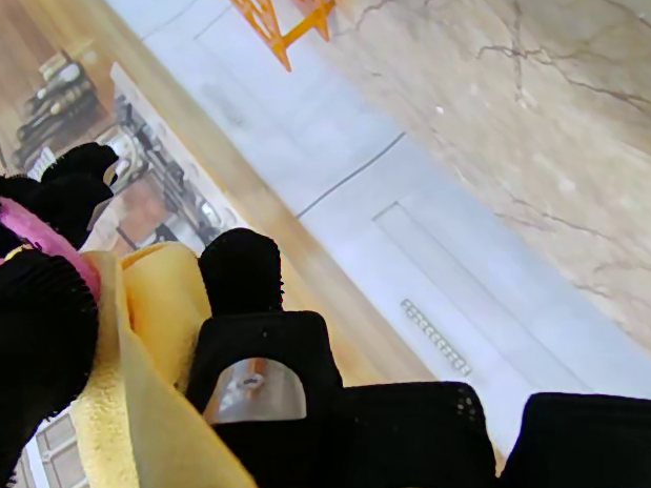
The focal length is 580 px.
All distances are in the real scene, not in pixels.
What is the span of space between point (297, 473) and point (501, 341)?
15.25 inches

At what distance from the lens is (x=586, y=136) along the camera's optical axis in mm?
273

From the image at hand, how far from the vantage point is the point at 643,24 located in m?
0.20

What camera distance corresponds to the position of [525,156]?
1.124 feet

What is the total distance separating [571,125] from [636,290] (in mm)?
114

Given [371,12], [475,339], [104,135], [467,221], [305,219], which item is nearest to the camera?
[371,12]

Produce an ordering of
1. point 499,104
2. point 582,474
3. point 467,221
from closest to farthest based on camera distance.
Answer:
point 582,474 → point 499,104 → point 467,221

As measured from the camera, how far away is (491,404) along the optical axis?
1.358ft

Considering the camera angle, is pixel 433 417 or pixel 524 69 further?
pixel 524 69

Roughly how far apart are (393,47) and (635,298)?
8.80 inches

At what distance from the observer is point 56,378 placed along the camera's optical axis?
7.8 centimetres

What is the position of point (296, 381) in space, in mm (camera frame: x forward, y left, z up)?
(78, 4, -19)

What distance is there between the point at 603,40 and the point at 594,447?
0.632 ft

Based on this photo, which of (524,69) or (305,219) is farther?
(305,219)

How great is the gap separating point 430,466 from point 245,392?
1.03 inches

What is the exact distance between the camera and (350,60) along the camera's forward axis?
51.7 centimetres

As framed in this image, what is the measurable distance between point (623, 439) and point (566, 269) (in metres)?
0.36

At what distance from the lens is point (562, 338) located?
417mm

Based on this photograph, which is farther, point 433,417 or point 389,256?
point 389,256

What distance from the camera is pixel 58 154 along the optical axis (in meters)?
0.67

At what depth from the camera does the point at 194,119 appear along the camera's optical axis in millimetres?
632

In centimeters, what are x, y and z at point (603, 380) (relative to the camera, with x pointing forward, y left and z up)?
(39.5, -19.2, -9.5)

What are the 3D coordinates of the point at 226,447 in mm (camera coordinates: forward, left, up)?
(70, 13, -26)
